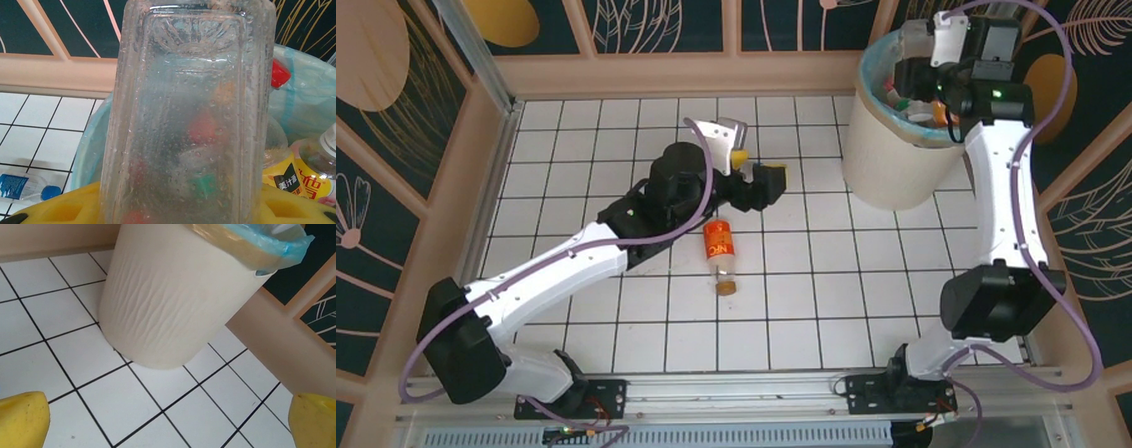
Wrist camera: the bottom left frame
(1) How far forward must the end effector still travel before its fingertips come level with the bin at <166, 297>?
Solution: Around 273 mm.
